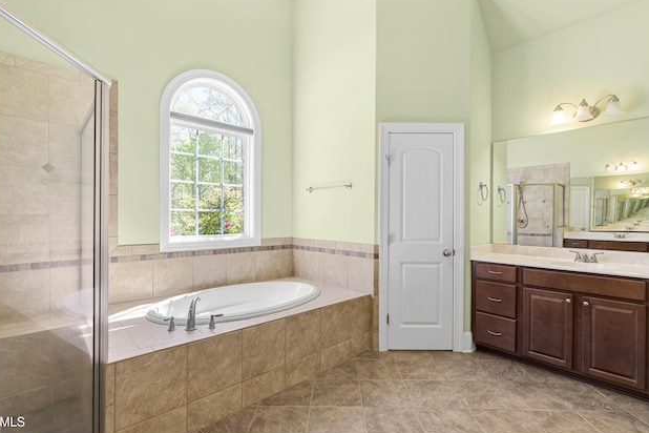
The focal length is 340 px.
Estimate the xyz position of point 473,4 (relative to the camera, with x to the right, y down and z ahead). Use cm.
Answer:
(132, -188, 298)

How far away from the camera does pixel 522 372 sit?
100 inches

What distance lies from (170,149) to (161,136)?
160mm

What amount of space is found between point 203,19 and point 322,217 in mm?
2133

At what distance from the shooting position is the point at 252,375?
2113mm

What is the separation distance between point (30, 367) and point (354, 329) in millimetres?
2124

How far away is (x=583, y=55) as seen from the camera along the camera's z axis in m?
2.85

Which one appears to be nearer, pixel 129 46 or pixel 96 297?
pixel 96 297

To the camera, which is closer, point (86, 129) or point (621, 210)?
point (86, 129)

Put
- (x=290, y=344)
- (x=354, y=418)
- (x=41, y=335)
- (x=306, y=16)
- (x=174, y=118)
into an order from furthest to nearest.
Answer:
(x=306, y=16) → (x=174, y=118) → (x=290, y=344) → (x=354, y=418) → (x=41, y=335)

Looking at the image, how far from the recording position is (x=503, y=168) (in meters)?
3.24

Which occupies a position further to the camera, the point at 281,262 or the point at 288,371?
the point at 281,262

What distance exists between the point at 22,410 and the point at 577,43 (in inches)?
167

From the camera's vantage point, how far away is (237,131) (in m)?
3.39

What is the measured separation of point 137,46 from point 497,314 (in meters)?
3.68

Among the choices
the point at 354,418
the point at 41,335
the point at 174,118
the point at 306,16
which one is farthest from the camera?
the point at 306,16

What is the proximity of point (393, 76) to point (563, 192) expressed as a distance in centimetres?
180

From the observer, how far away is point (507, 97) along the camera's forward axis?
10.8 feet

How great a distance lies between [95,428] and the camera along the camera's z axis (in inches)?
57.6

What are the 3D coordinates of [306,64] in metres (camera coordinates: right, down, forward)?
(-0.20, -1.64, 3.63)

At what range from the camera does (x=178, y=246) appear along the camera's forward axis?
2.95 m

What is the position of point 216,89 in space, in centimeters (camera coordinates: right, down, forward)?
(-105, -123, 327)

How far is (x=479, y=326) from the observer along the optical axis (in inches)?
114
